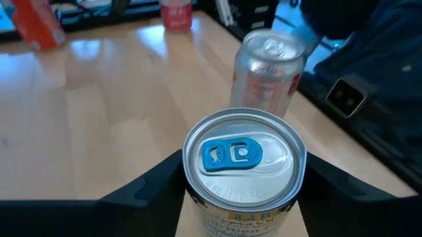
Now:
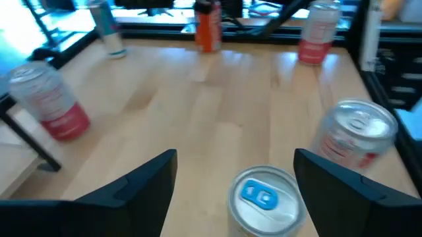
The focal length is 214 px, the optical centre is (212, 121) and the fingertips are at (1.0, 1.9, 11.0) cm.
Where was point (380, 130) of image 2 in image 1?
[292, 50]
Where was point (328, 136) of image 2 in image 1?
[254, 76]
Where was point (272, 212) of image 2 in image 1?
[261, 165]
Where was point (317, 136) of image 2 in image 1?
[238, 84]
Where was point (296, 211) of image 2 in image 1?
[287, 148]
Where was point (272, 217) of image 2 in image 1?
[266, 172]
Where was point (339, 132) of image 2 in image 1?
[264, 66]
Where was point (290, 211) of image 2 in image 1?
[281, 152]
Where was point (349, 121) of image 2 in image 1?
[266, 52]
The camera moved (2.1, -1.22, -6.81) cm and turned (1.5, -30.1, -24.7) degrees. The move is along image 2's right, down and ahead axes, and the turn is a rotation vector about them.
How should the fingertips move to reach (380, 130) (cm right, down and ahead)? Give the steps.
Same point in image 1: (292, 50)
Lens distortion: small
Without the rotation = (292, 50) rotated by (-1.5, 30.1, 24.7) degrees = (508, 114)
Parallax in x = 508 − 380 = 128 px
Pixels from centre = 508 − 212 = 296 px
Depth = (focal length × move right − pixels from centre × move ahead) ÷ parallax = (214 × 2.1 − 296 × (-6.81)) ÷ 128 = (449.4 − (-2015.76)) ÷ 128 = 2465.16 ÷ 128 = 19.3 cm
Right of the camera = (x − centre x) × depth ÷ focal length = (380 − 212) × 19.3 ÷ 214 = 15.2 cm
Down from the camera = (y − centre y) × depth ÷ focal length = (130 − 121) × 19.3 ÷ 214 = 0.8 cm
Offset = (right, down, depth) − fingertips = (15.2, 0.8, 19.3) − (1.0, 1.9, 11.0) = (14.2, -1.1, 8.3) cm
Between the fingers? no
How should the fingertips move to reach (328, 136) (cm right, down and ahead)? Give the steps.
Same point in image 1: (254, 76)
Lens distortion: small
Without the rotation = (254, 76) rotated by (-1.5, 30.1, 24.7) degrees = (416, 126)
Parallax in x = 416 − 328 = 88 px
Pixels from centre = 416 − 212 = 204 px
Depth = (focal length × move right − pixels from centre × move ahead) ÷ parallax = (214 × 2.1 − 204 × (-6.81)) ÷ 88 = (449.4 − (-1389.24)) ÷ 88 = 1838.64 ÷ 88 = 20.9 cm
Right of the camera = (x − centre x) × depth ÷ focal length = (328 − 212) × 20.9 ÷ 214 = 11.3 cm
Down from the camera = (y − centre y) × depth ÷ focal length = (136 − 121) × 20.9 ÷ 214 = 1.5 cm
Offset = (right, down, depth) − fingertips = (11.3, 1.5, 20.9) − (1.0, 1.9, 11.0) = (10.3, -0.4, 9.9) cm
Between the fingers? no
